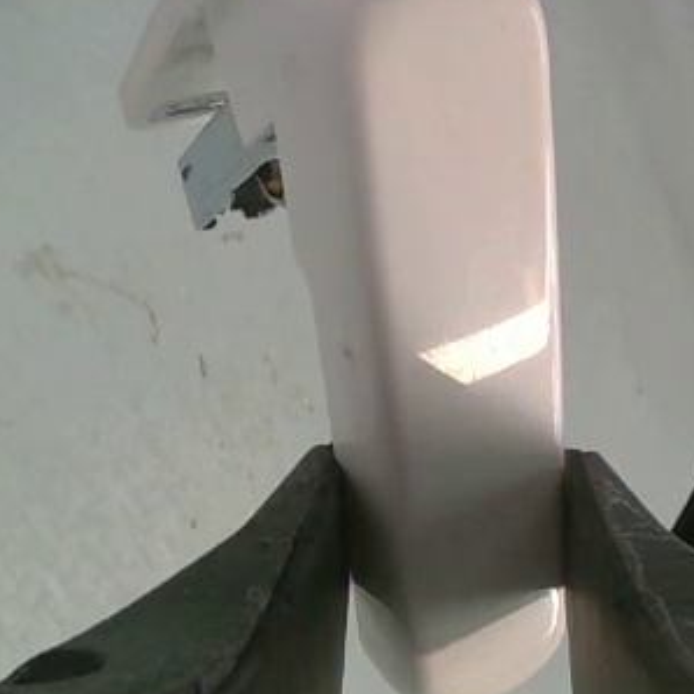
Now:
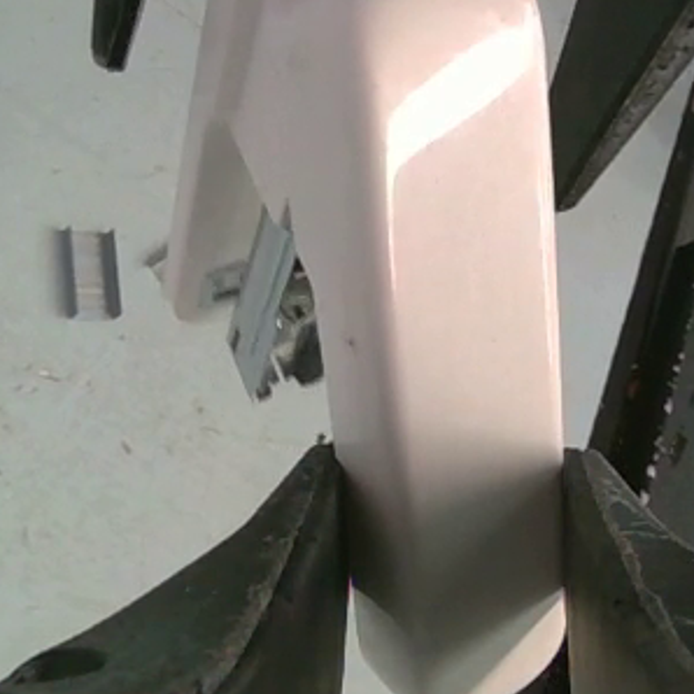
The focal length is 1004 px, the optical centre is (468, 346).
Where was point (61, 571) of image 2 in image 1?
hidden
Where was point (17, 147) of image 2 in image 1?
hidden
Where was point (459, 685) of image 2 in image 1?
moved
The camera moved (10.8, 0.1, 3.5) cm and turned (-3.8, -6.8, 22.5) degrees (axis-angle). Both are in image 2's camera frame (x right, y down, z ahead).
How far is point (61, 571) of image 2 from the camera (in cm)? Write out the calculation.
Same point in image 1: hidden, so can't triangulate
Depth: about 26.0 cm
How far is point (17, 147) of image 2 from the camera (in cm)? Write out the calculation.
Same point in image 1: hidden, so can't triangulate
Depth: about 27.8 cm
